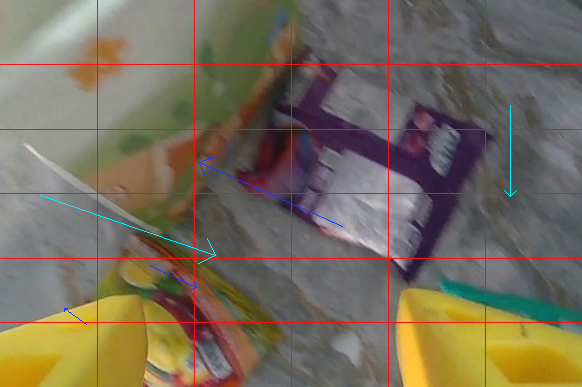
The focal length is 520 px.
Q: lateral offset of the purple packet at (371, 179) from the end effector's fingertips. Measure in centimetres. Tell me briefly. About 7.7 centimetres right.
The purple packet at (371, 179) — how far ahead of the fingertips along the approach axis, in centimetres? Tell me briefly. 25.6 centimetres more.
